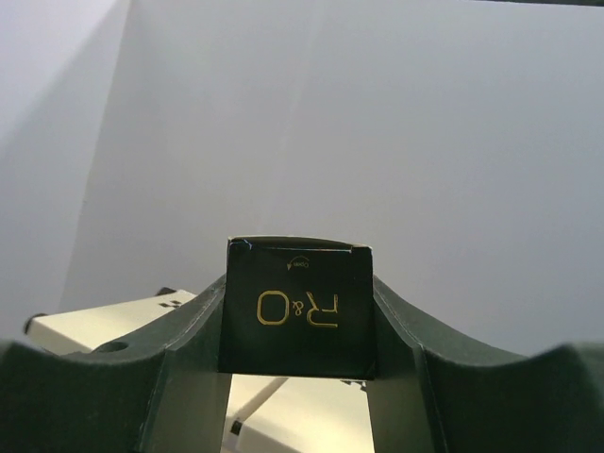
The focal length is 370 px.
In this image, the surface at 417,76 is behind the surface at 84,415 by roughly 20.5 inches.
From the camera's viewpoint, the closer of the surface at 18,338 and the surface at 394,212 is the surface at 394,212.
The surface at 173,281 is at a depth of 26.7 inches.
